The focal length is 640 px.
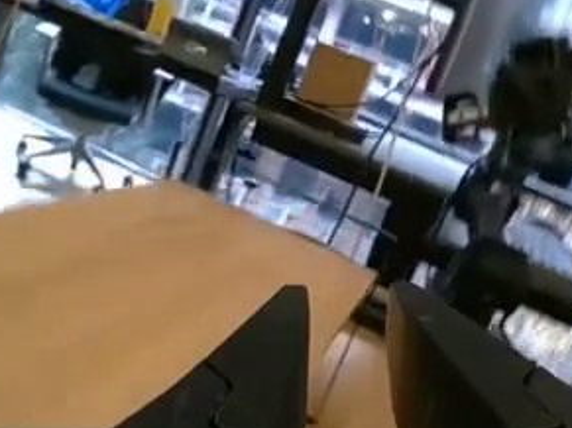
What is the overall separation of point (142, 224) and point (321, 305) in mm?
125

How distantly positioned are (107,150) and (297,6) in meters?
2.37

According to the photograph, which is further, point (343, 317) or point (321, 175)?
point (321, 175)

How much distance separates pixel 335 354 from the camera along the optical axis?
0.69 metres

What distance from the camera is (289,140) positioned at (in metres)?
1.18

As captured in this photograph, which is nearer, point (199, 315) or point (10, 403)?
point (10, 403)

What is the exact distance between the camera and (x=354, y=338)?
75.4 cm

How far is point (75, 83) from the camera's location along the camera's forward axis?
330.1 cm

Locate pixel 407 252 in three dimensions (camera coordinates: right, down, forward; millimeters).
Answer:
(218, 68, 1138)

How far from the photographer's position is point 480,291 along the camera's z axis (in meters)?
0.74

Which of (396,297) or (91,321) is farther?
(91,321)

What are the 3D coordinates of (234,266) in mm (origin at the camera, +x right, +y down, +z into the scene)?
(-32, 33, 402)

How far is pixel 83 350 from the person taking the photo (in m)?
0.26

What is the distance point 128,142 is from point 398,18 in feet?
4.85

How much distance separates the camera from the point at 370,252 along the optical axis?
1162 millimetres

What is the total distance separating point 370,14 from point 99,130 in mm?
1504

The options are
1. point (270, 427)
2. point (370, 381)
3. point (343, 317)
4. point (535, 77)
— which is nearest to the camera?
point (270, 427)

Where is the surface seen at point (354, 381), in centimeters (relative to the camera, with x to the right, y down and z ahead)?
(7.0, 17.2, 65.2)

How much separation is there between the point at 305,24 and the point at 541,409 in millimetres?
1133

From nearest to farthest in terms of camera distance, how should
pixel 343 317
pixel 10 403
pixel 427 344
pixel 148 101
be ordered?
1. pixel 427 344
2. pixel 10 403
3. pixel 343 317
4. pixel 148 101

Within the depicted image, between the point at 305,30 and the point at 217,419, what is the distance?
1147mm

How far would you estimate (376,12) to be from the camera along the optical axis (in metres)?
2.66

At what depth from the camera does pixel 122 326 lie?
0.930 feet
